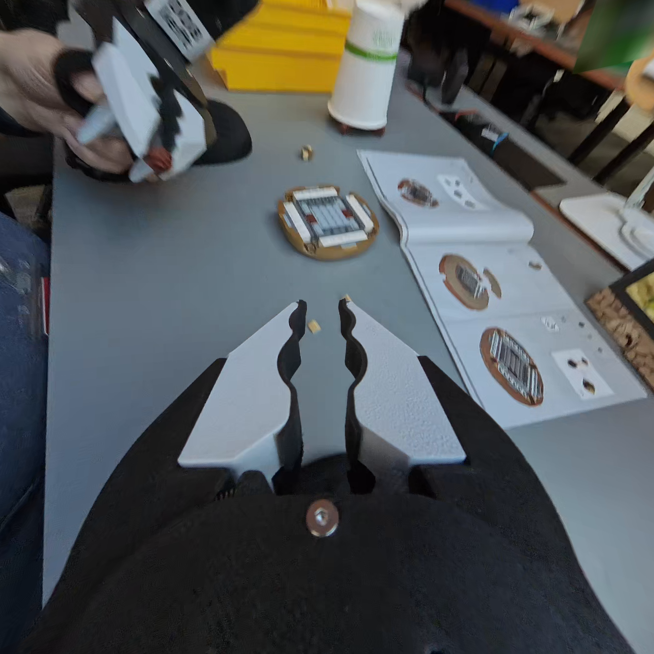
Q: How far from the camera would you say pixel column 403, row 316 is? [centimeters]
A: 25.0 cm.
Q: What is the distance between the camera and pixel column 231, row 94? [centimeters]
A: 41.8 cm.
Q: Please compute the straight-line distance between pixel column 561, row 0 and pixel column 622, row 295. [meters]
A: 2.126 m.
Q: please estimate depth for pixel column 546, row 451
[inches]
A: 8.1 in.
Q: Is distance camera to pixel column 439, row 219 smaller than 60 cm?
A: Yes.
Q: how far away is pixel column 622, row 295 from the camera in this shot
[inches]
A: 10.7 in.
